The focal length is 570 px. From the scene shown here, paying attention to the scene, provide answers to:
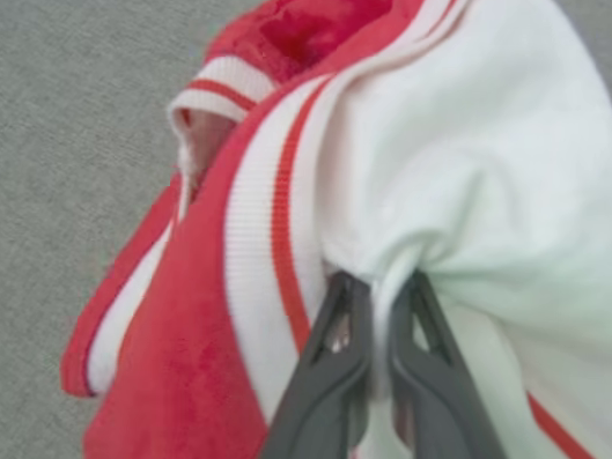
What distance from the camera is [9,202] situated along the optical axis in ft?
0.721

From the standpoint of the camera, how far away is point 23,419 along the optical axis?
18.8 cm

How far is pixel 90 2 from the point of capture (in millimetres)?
258

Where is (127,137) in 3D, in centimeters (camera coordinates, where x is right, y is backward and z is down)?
(-6.7, -22.4, -3.5)

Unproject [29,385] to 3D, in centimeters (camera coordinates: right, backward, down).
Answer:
(-9.0, -19.2, 5.1)

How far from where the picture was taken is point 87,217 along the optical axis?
21.2 cm

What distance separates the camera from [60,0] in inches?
10.26

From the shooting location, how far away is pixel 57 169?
22.2 cm

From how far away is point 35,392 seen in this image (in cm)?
19.1

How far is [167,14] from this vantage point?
24.9 cm

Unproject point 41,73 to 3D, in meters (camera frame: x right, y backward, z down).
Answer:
(-0.108, -0.244, -0.064)

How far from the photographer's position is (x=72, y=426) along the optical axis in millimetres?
184
